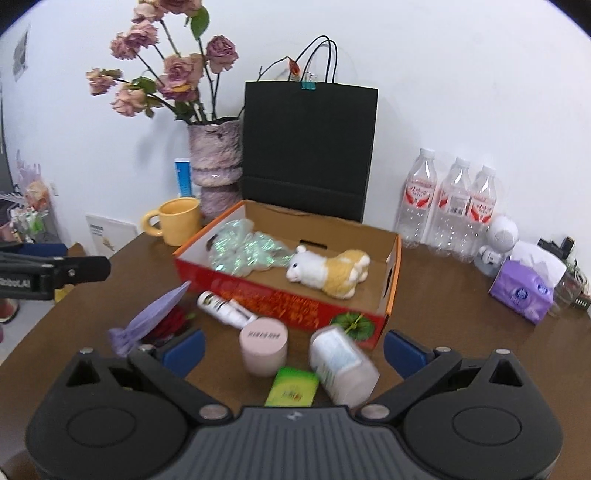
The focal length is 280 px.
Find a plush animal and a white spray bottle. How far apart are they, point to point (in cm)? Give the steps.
Plush animal: at (327, 271), depth ≈ 42.5 cm
White spray bottle: at (225, 308), depth ≈ 38.3 cm
Gap across the image ≈ 15.8 cm
Depth gap = 42.5 - 38.3 = 4.2 cm
Total distance = sqrt(gap across the image^2 + depth gap^2) = sqrt(15.8^2 + 4.2^2) = 16.3 cm
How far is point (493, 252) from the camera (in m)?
0.513
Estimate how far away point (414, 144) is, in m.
0.510
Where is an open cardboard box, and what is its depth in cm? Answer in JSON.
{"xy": [392, 281], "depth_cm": 37.8}
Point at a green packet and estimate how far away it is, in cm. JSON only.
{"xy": [292, 388], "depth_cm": 29.2}
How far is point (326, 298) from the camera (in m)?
0.442
